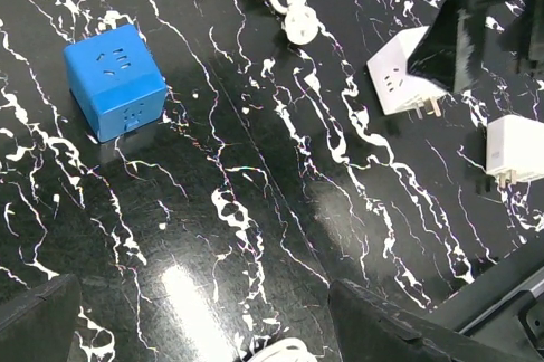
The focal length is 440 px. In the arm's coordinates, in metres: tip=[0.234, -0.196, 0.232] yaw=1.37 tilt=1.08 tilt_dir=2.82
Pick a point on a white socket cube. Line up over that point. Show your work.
White socket cube: at (517, 140)
Where the gripper would land: (144, 307)
Gap right in the picture ≈ 0.369 m
Gap up in the picture ≈ 0.175 m
Picture right, in the arm's axes = (cos(yaw), sin(yaw)) = (cos(1.37), sin(1.37)) = (0.199, 0.980)
Picture up, in the arm's axes = (-sin(yaw), cos(yaw)) = (-0.980, 0.199)
Move = gap right × picture right + gap up × picture up = 0.369 × (0.199, 0.980) + 0.175 × (-0.980, 0.199) = (-0.098, 0.396) m
Target = tip + move = (0.234, -0.196) + (-0.098, 0.396) = (0.136, 0.200) m
Distance to move = √((-0.098)² + 0.396²) = 0.408 m
Lined up to begin with (within 0.02 m)? 0.408 ≥ 0.02, so no
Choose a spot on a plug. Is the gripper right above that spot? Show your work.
Plug: at (401, 91)
Where the gripper would land: (144, 307)
Gap right in the picture ≈ 0.230 m
Gap up in the picture ≈ 0.207 m
Picture right, in the arm's axes = (cos(yaw), sin(yaw)) = (cos(1.37), sin(1.37)) = (0.199, 0.980)
Picture up, in the arm's axes = (-sin(yaw), cos(yaw)) = (-0.980, 0.199)
Move = gap right × picture right + gap up × picture up = 0.230 × (0.199, 0.980) + 0.207 × (-0.980, 0.199) = (-0.157, 0.267) m
Target = tip + move = (0.234, -0.196) + (-0.157, 0.267) = (0.077, 0.071) m
Distance to move = √((-0.157)² + 0.267²) = 0.310 m
Lined up (within 0.02 m)? 0.310 ≥ 0.02, so no
